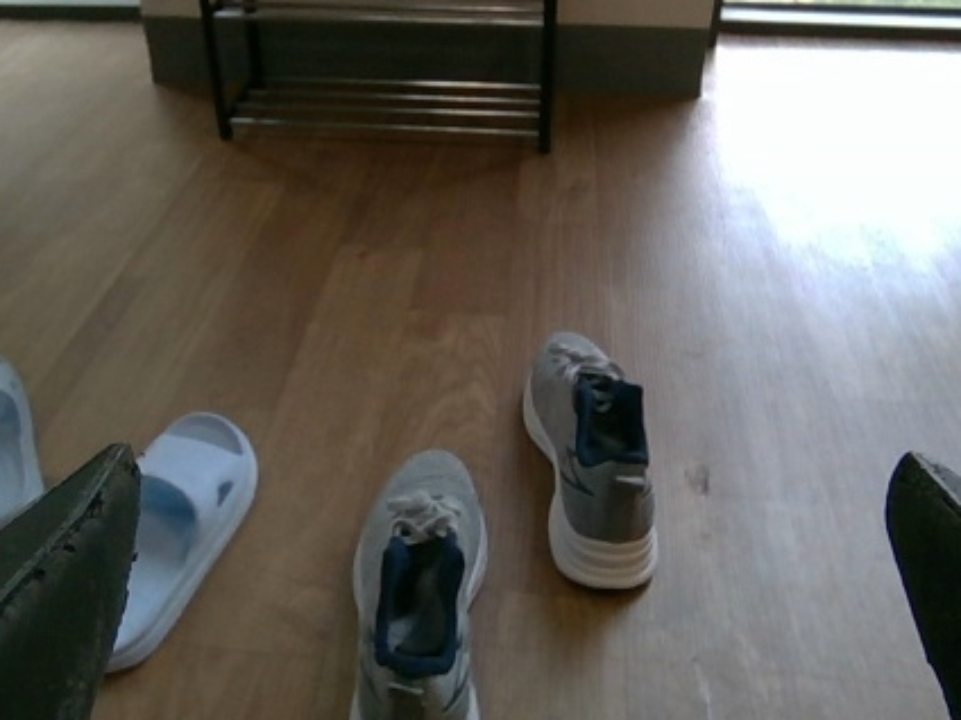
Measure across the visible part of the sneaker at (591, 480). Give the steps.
Real size ≈ 21.2 cm
Edge pixels: (576, 336), (602, 586)
Size in the image = √((602 − 576)² + (586 − 336)²) = 251 px
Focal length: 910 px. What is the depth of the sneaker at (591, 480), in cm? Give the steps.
Depth = focal length × real size / size in the image = 910 × 21.2 / 251 = 76.9 cm
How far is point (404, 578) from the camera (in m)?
0.57
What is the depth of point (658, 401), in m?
0.88
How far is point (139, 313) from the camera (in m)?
1.01
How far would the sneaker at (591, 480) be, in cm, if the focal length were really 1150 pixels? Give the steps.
Depth = focal length × real size / size in the image = 1150 × 21.2 / 251 = 97.1 cm
